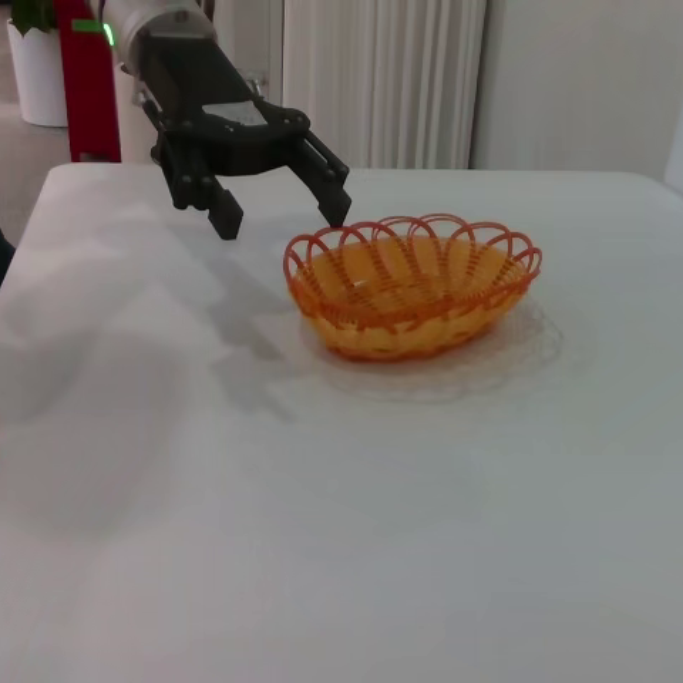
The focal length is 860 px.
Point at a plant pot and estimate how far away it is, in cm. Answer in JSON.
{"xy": [36, 53], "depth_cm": 334.8}
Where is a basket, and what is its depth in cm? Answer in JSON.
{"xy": [399, 288], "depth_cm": 58.7}
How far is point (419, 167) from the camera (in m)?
2.021
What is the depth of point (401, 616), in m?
0.330
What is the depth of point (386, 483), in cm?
40.4
